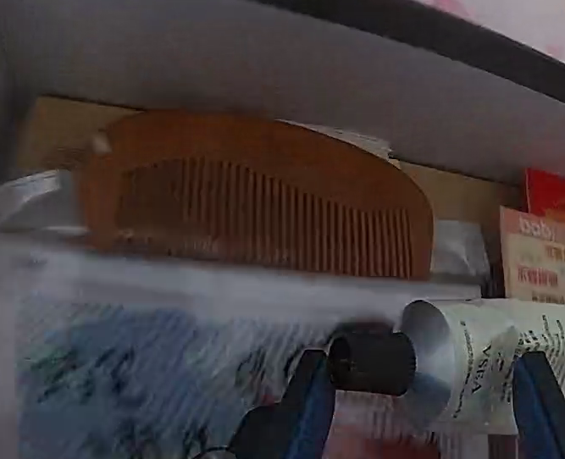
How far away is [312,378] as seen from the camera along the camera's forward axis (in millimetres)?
111

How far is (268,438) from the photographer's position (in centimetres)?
9.2

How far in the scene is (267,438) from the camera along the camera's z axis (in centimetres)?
9.3

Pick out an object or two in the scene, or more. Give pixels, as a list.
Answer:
- wooden comb [255,197]
- printed plastic pack [219,410]
- squeezed tube [467,358]

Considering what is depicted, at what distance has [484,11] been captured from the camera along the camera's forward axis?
242mm

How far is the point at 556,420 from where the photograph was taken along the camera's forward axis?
3.37 inches

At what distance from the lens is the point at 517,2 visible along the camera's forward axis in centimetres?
25.2
